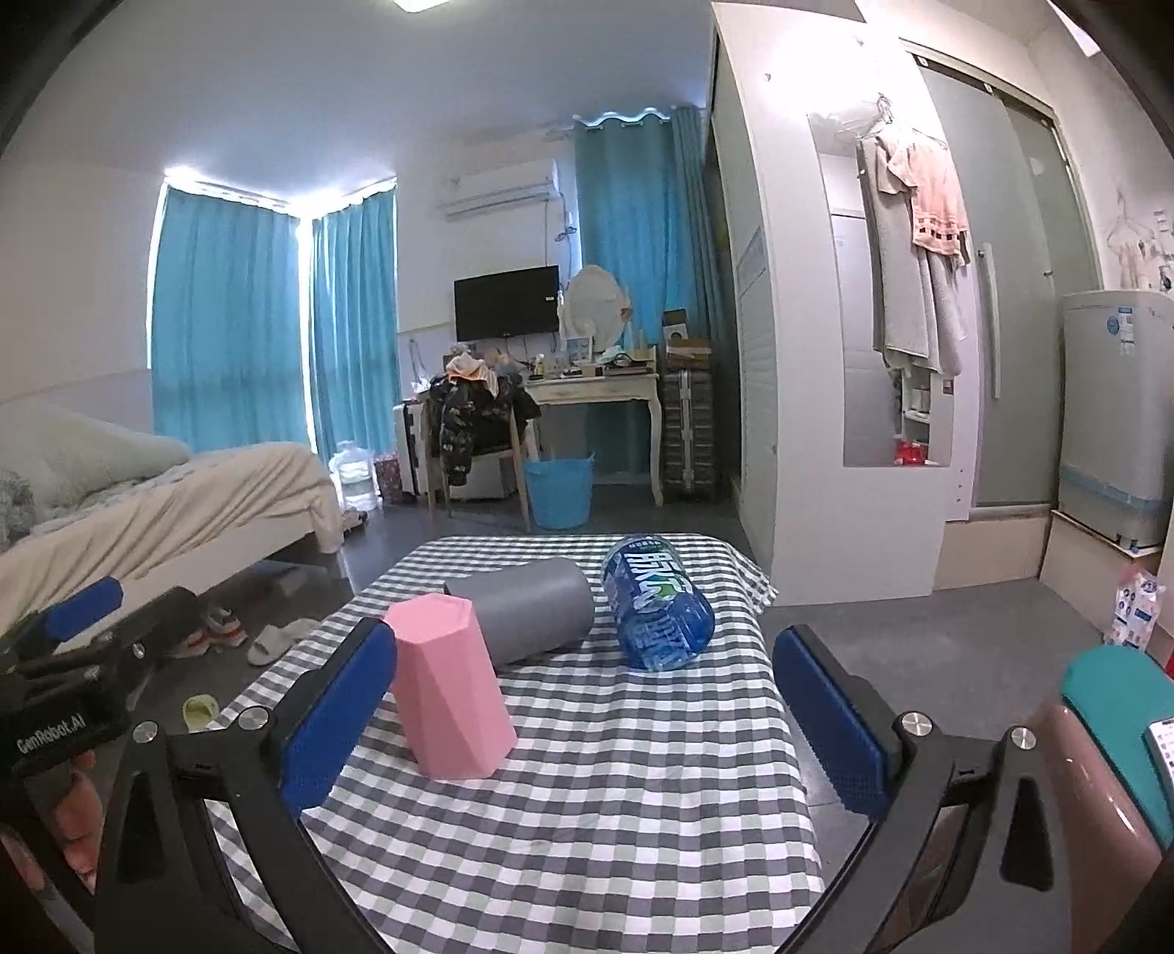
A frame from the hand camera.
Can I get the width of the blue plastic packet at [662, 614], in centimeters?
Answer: 6.1
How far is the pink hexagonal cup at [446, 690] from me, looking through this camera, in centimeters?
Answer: 20.0
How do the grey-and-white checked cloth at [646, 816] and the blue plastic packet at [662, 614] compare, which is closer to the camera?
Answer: grey-and-white checked cloth
